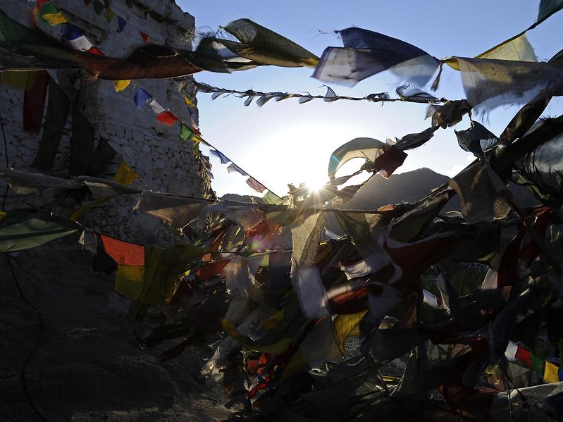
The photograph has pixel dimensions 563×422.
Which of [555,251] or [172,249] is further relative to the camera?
[172,249]

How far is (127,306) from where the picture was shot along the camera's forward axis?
389 cm

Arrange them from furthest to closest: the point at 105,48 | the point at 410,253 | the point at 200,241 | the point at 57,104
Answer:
the point at 105,48 → the point at 57,104 → the point at 200,241 → the point at 410,253

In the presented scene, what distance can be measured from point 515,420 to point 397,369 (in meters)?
1.92

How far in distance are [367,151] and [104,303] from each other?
332cm

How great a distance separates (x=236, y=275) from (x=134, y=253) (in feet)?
1.83

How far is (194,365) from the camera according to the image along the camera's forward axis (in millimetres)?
3383

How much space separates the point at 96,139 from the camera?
5703 mm

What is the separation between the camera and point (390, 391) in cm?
205

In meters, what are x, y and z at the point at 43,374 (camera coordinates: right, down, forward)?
(-1.29, 0.89, 2.30)

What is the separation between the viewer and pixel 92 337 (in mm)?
3118

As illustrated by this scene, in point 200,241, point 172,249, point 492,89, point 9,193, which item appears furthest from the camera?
point 9,193

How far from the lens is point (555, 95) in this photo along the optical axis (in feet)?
4.79

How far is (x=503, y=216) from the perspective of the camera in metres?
1.52

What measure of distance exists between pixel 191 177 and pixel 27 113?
387 centimetres

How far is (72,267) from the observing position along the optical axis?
4.81 m

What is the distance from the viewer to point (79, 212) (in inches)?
88.3

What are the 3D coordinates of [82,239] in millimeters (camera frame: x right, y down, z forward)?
(-1122, 159, 2393)

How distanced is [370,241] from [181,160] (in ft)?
18.5

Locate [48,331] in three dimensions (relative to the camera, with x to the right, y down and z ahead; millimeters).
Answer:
(-1652, 854, 3006)

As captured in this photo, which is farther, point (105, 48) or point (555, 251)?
point (105, 48)

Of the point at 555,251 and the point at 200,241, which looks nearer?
the point at 555,251

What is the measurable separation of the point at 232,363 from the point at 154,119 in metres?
5.11
